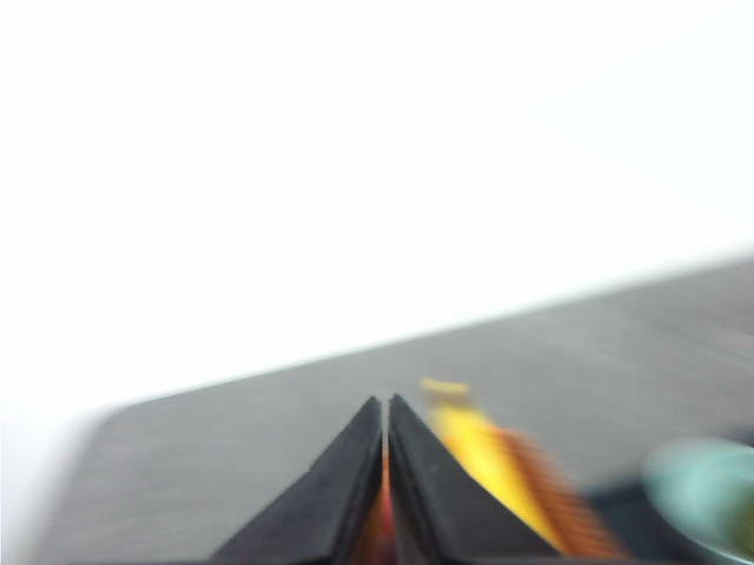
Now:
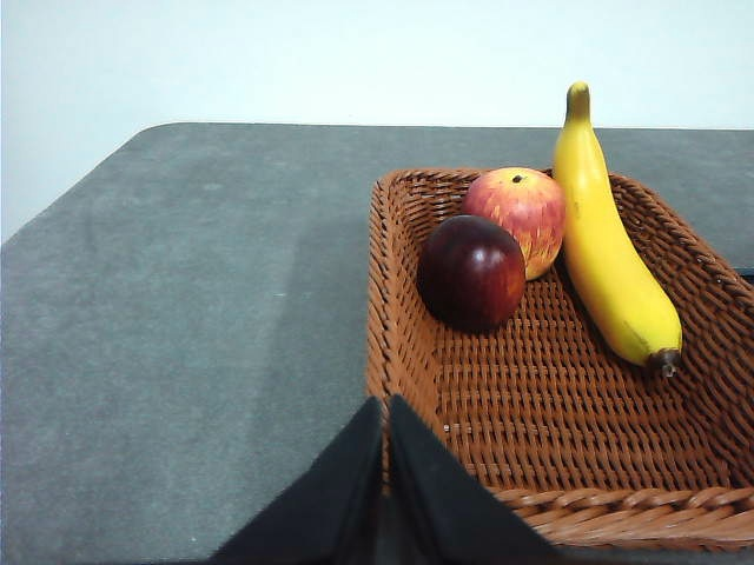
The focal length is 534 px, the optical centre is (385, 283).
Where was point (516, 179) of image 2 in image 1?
hidden
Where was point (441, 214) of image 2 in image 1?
hidden
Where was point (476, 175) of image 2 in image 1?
hidden
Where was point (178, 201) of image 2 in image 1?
[115, 524]
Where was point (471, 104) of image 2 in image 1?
[362, 325]
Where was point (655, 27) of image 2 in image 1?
[491, 236]
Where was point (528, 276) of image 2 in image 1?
hidden
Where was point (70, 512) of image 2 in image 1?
out of view
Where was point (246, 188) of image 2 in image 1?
[177, 486]
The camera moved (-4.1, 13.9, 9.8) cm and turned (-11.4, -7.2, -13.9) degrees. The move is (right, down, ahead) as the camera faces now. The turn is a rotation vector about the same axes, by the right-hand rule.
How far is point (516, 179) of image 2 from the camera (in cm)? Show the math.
Same point in image 1: hidden, so can't triangulate
Depth by eye ≈ 35.0 cm
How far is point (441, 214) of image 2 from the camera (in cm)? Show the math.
Same point in image 1: hidden, so can't triangulate
Depth by eye ≈ 41.5 cm
